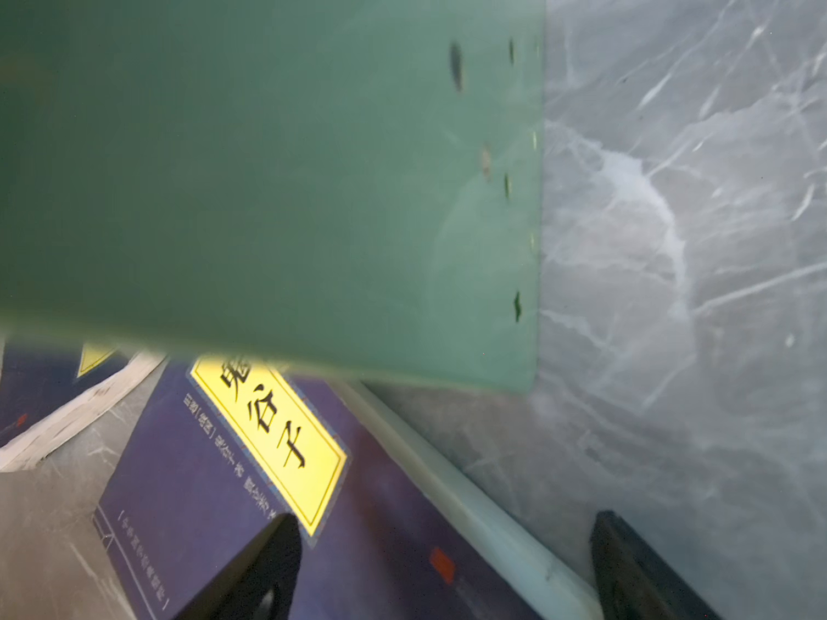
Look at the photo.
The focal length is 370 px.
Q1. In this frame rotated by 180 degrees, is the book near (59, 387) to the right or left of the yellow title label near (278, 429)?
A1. Right

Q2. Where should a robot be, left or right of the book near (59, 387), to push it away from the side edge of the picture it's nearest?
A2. Left

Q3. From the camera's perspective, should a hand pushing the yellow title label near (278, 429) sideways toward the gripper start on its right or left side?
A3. Left

